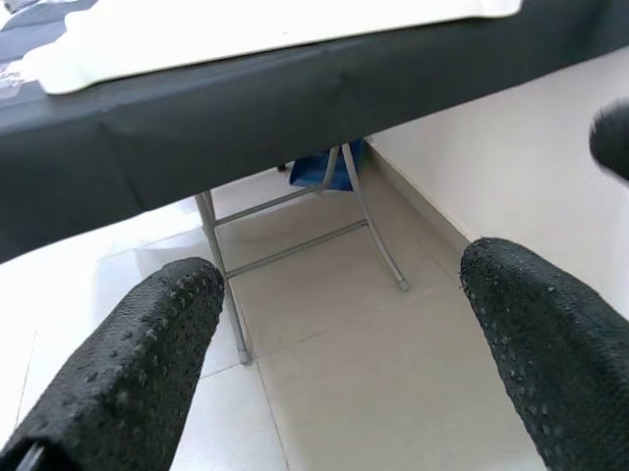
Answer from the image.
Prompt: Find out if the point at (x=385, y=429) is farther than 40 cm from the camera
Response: yes

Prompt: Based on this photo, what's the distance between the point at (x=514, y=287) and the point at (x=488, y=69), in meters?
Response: Close to 0.455 m.

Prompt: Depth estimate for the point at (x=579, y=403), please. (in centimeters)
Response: Roughly 6.3 cm from the viewpoint.

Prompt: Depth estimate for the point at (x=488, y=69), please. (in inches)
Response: Close to 17.9 in.

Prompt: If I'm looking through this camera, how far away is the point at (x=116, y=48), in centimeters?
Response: 41.4 cm or so.

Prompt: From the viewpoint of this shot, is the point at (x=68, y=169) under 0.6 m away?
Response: yes

